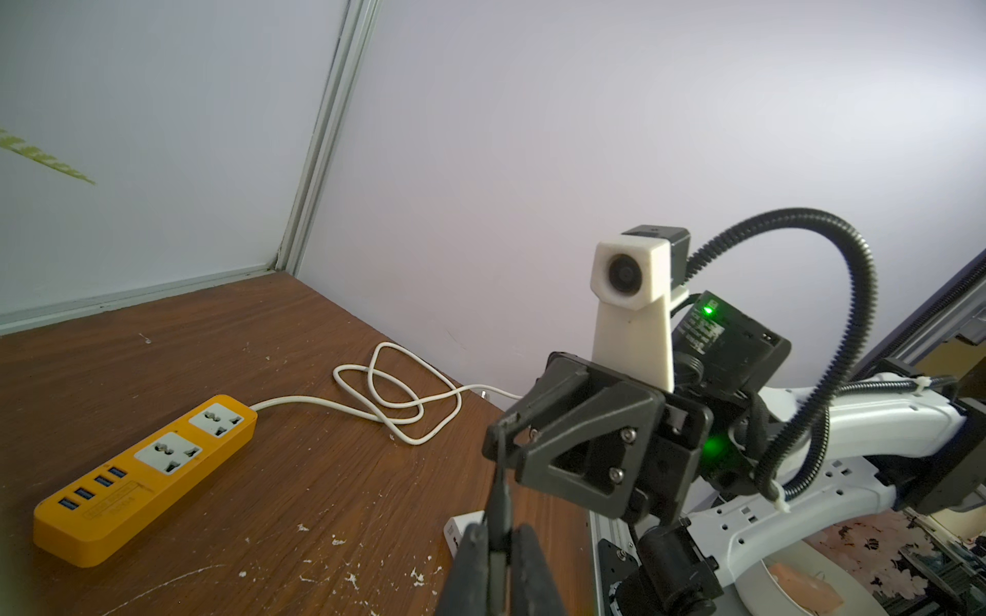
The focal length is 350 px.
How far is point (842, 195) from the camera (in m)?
0.50
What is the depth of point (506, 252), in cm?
62.7
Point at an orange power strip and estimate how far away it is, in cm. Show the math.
Location: (145, 474)
Opposite edges: (127, 449), (165, 511)
Apparent span = √((165 - 127)² + (511 - 449)²) = 73 px
Actual span ≈ 5.8 cm
Distance = focal length · actual span / apparent span = 350 · 5.8 / 73 = 27.8 cm
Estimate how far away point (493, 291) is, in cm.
65.3
